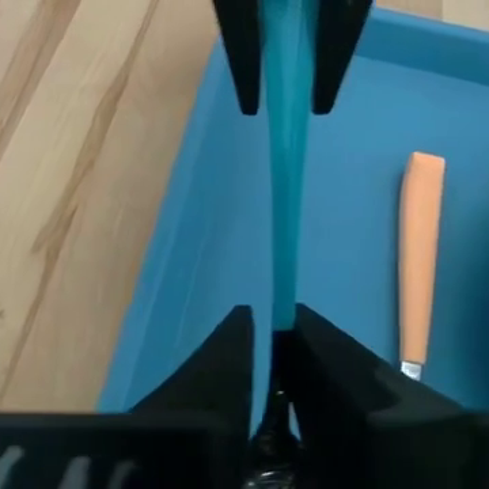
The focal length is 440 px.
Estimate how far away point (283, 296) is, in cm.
9.0
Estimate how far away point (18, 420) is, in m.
0.035
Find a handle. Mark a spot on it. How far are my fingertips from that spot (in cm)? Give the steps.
Where the fingertips would meet: pixel (263, 321), depth ≈ 10.9 cm
Handle: pixel (425, 171), depth ≈ 21.4 cm
Forward = object depth − fingertip depth = 21.4 − 10.9 = 10.5 cm
Right of the fingertips ≈ 9.0 cm
Down from the fingertips ≈ -5.5 cm
Straight-line distance = √(forward² + right² + down²) = √(10.5² + 9.0² + (-5.5)²) = 14.9 cm
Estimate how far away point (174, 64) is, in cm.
24.9
